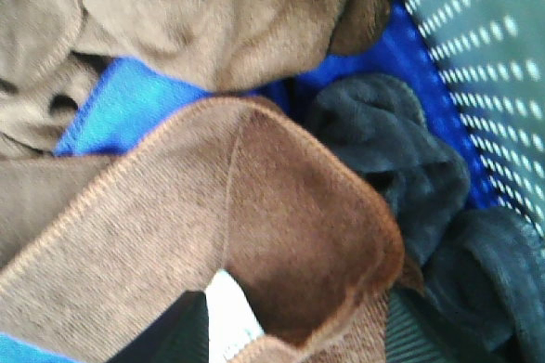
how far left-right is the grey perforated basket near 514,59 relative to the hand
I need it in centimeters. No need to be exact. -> Right 5 centimeters
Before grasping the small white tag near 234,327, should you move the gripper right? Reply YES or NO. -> NO
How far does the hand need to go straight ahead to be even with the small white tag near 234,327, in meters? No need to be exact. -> About 0.03 meters
